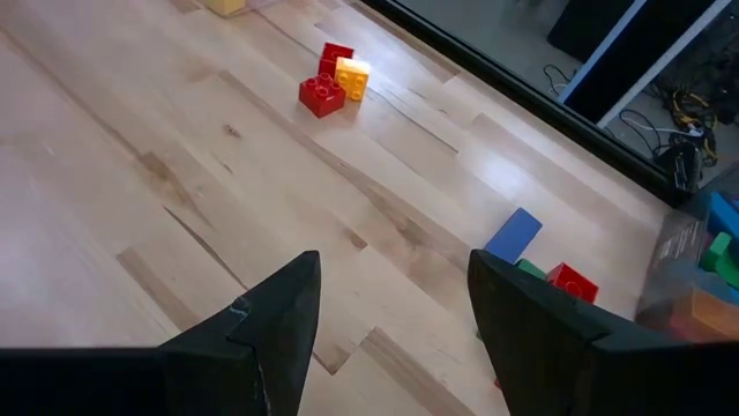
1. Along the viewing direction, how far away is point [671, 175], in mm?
about 388 millimetres
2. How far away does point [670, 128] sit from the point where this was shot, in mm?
about 2090 millimetres
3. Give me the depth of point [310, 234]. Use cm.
about 28.4 centimetres
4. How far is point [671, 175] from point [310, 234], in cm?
about 37.9 centimetres
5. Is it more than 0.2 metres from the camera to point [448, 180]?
yes
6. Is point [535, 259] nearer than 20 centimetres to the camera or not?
no
